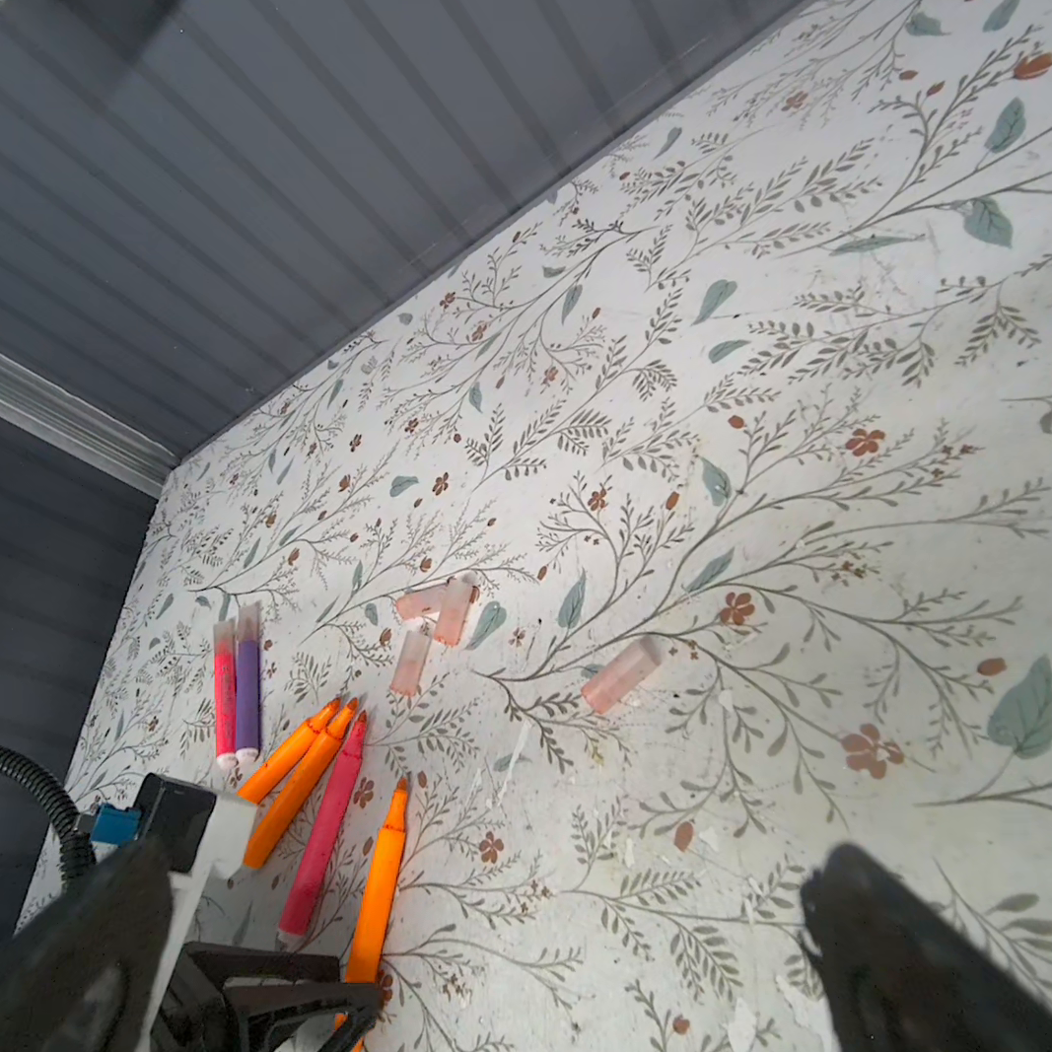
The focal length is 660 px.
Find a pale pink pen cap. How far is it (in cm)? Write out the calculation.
Position in the image: (639, 659)
Endpoints: (590, 704), (658, 642)
Apparent size = sqrt((658 - 590)^2 + (704 - 642)^2) = 92 px
Physical size ≈ 4.2 cm
Depth = focal length * physical size / apparent size = 660 * 4.2 / 92 = 30.1 cm
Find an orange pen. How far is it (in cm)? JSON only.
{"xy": [278, 819], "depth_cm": 42.2}
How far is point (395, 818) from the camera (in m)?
0.363
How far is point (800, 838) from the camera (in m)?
0.246
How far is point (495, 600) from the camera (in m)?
0.400
